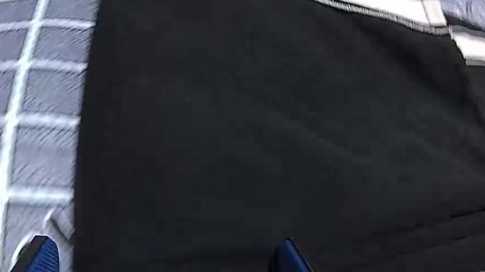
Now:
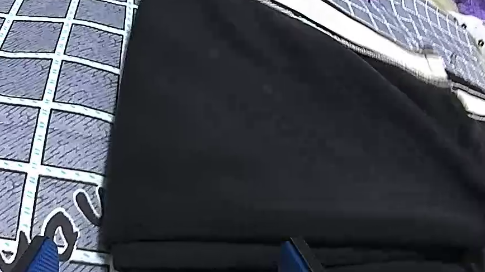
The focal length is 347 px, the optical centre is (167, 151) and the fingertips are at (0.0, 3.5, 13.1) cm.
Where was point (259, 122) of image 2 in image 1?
[239, 104]
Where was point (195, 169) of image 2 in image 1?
[173, 173]
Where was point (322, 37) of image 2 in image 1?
[301, 0]
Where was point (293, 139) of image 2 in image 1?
[278, 119]
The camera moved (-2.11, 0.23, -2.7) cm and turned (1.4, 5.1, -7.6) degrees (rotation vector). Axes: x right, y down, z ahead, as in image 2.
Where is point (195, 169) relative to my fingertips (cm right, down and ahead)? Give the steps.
In image 1: (173, 173)
Lens distortion: small
Corrected for the turn = (173, 173) rotated by (-1.4, -5.1, 7.6) degrees = (139, 180)
Parallax in x = 139 - 195 = -56 px
Pixels from centre = 139 - 167 = -28 px
Depth = (focal length * move right - pixels from centre * move ahead) / parallax = (347 * (-2.11) - (-28) * (-2.7)) / (-56) = (-732.17 - 75.6) / (-56) = -807.77 / (-56) = 14.4 cm
Right of the camera = (x - centre x) * depth / focal length = (195 - 167) * 14.4 / 347 = 1.2 cm
Down from the camera = (y - centre y) * depth / focal length = (169 - 151) * 14.4 / 347 = 0.7 cm
From the fingertips = (right, down, depth) - fingertips = (1.2, 0.7, 14.4) - (0.0, 3.5, 13.1) = (1.2, -2.8, 1.3) cm
Between the fingers? no
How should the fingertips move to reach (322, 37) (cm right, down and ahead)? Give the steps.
In image 1: (301, 0)
Lens distortion: too large to triangulate
Estimated depth ≈ 21.3 cm
Right of the camera ≈ 10.7 cm
Down from the camera ≈ -7.9 cm
From the fingertips = (right, down, depth) - fingertips = (10.7, -7.9, 21.3) - (0.0, 3.5, 13.1) = (10.7, -11.4, 8.2) cm
Between the fingers? no
